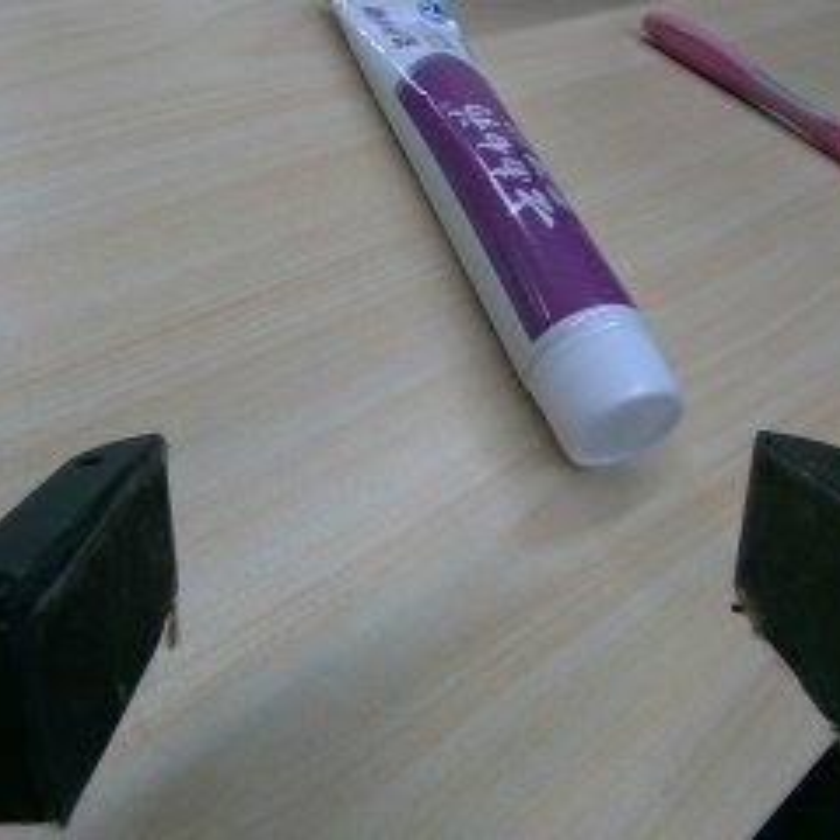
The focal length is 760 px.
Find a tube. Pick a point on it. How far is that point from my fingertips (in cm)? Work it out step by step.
Where the fingertips would meet: pixel (464, 470), depth ~ 11.4 cm
Tube: pixel (491, 194), depth ~ 18.5 cm
Forward = object depth - fingertip depth = 18.5 - 11.4 = 7.1 cm
Right of the fingertips ~ 1.3 cm
Down from the fingertips ~ -6.3 cm
Distance = sqrt(forward**2 + right**2 + down**2) = sqrt(7.1**2 + 1.3**2 + (-6.3)**2) = 9.6 cm
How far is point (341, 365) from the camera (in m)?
0.177
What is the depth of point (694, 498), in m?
0.176
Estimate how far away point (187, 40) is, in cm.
24.1
